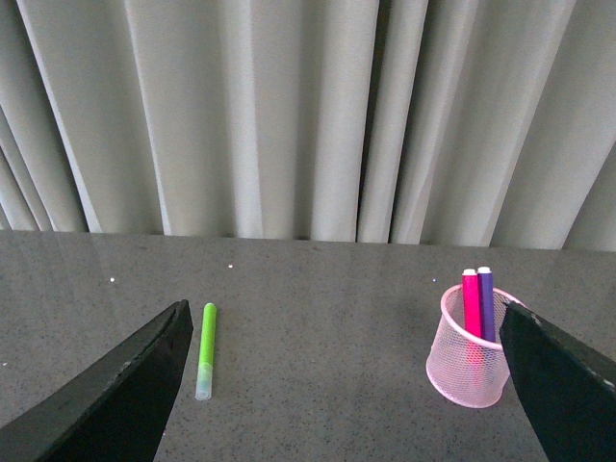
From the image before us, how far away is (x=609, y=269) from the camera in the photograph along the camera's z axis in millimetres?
639

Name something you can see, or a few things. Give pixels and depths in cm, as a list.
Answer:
- cup (471,364): 36.7 cm

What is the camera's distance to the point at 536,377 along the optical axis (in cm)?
8.6

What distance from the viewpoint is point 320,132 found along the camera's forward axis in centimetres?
58.1

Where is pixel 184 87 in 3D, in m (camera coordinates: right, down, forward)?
(-0.175, -0.211, 0.540)

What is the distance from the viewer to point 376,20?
1.596 ft

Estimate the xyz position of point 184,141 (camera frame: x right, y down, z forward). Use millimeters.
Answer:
(-187, -145, 580)

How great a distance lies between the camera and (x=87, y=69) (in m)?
0.521

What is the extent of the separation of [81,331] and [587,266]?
2.535 feet

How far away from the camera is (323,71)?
532 mm

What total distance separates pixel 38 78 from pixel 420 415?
645mm

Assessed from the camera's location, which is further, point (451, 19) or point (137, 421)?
point (451, 19)

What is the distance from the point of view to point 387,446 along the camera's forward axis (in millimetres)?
356

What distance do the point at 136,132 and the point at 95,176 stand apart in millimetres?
93

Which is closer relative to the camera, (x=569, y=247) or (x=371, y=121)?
(x=371, y=121)

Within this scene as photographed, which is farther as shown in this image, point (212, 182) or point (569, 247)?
point (569, 247)

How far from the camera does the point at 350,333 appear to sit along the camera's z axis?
47.9 centimetres

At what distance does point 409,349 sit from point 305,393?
141 millimetres
